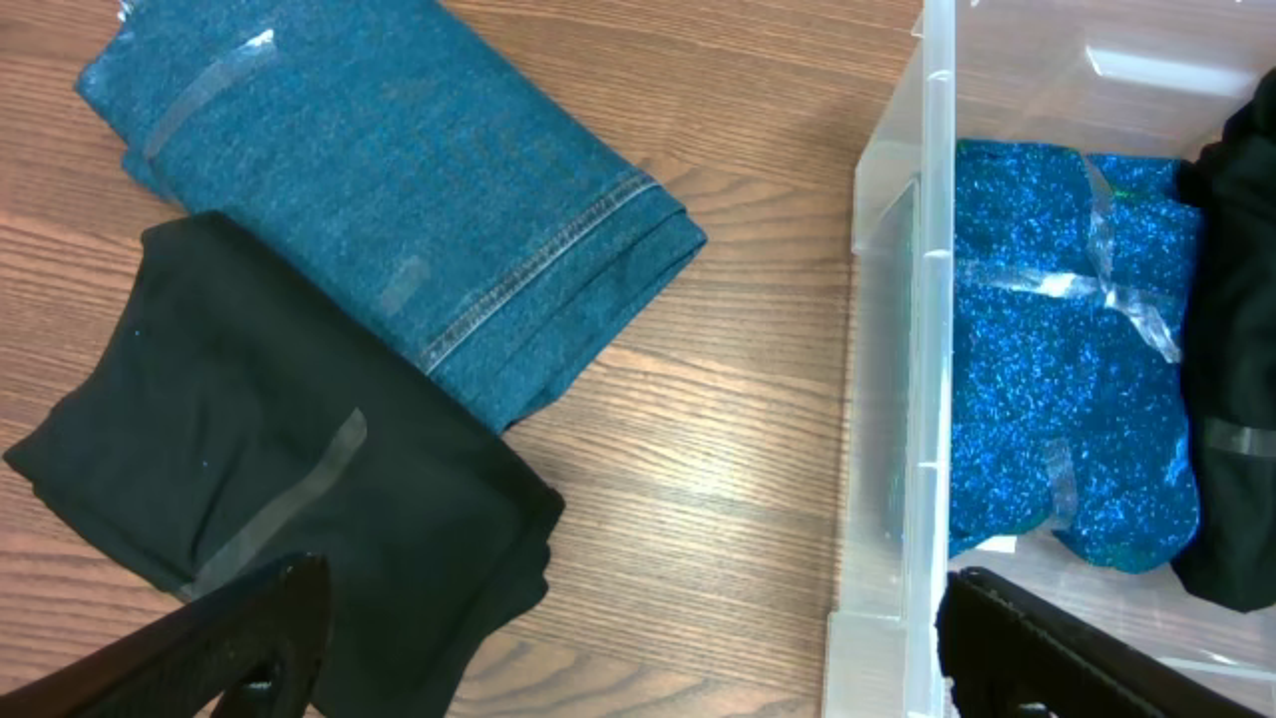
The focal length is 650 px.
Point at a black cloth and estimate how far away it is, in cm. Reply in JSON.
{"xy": [236, 379], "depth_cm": 29.8}
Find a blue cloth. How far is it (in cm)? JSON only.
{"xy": [329, 118], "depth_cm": 33.1}
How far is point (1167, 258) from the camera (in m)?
0.324
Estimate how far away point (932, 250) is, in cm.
24.0
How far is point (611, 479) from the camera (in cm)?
34.7
